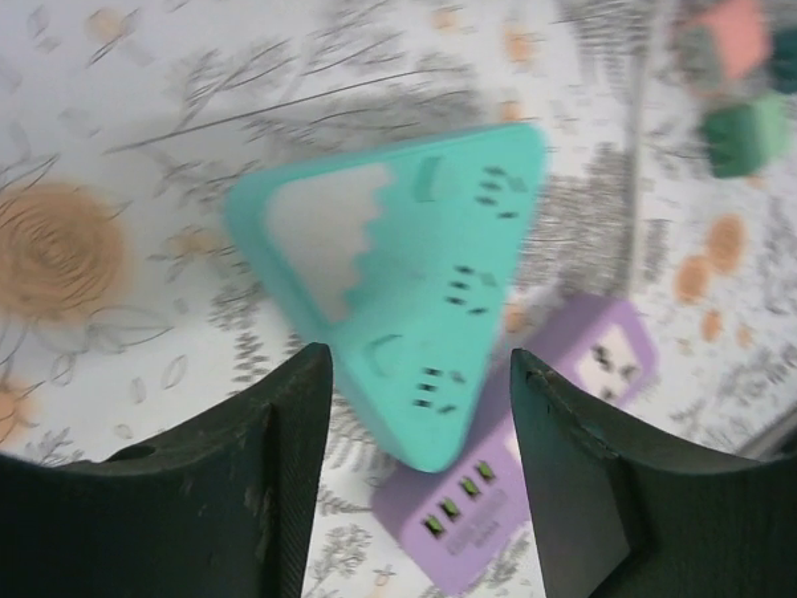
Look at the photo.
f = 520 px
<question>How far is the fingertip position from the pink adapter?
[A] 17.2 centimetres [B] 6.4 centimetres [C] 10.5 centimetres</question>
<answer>C</answer>
